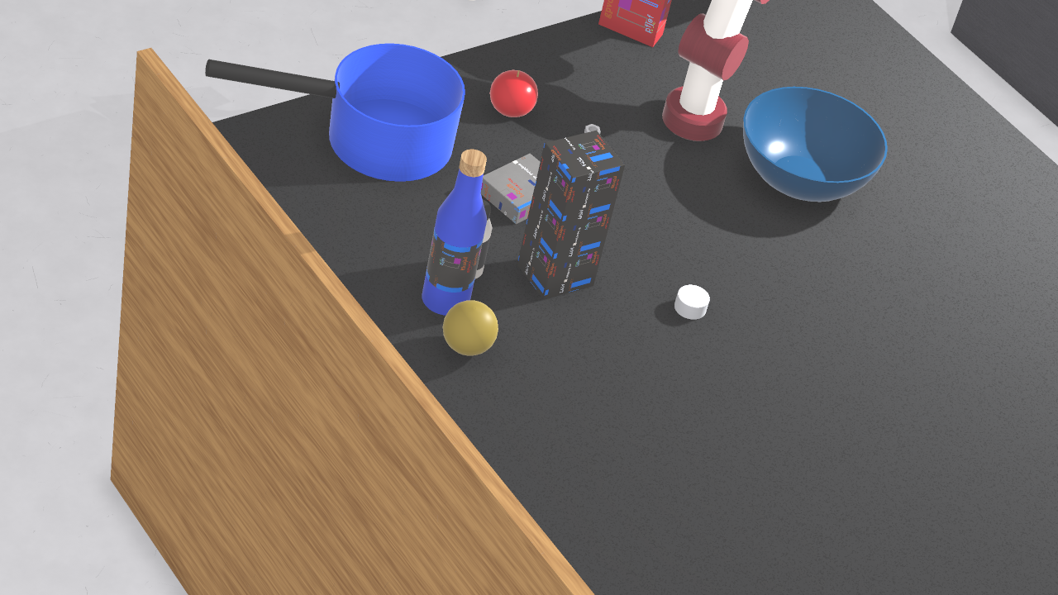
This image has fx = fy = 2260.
the cylinder at pixel (692, 302) observed depth ... 9.3 feet
the box at pixel (569, 214) camera range ... 9.0 feet
the bowl at pixel (812, 143) camera range ... 10.2 feet
the pot at pixel (382, 97) camera range ... 10.0 feet
depth at pixel (628, 280) ... 9.4 feet
camera range to pixel (502, 80) ... 10.0 feet
farther from lens, pixel (421, 62) or pixel (250, 34) ... pixel (250, 34)
